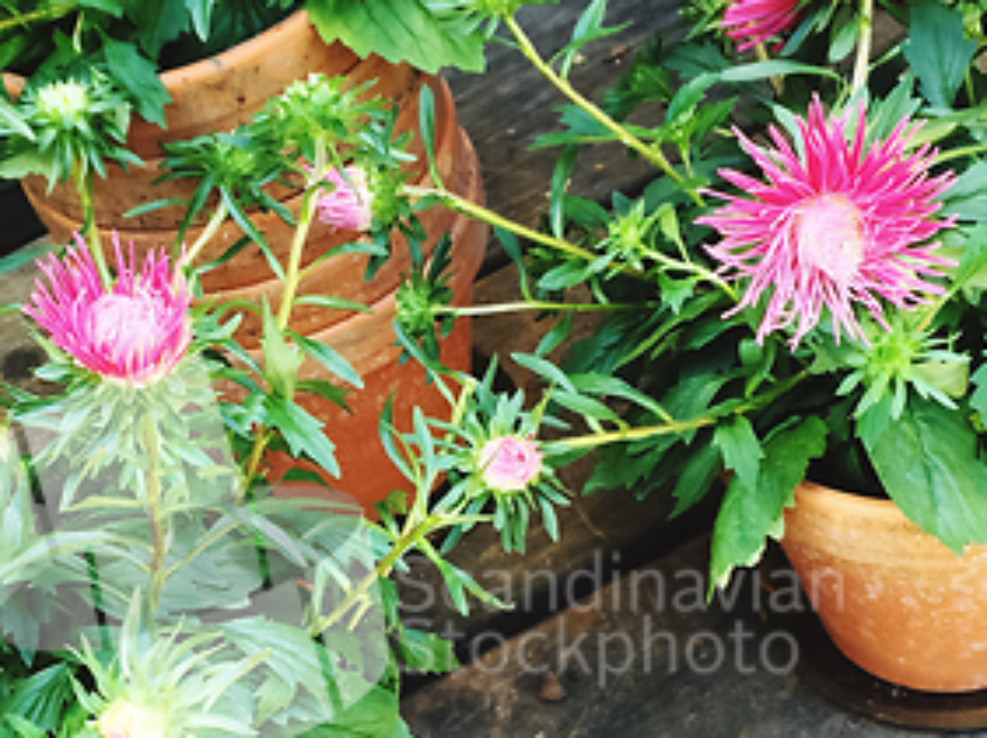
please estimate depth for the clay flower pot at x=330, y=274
It's about 0.832m away.

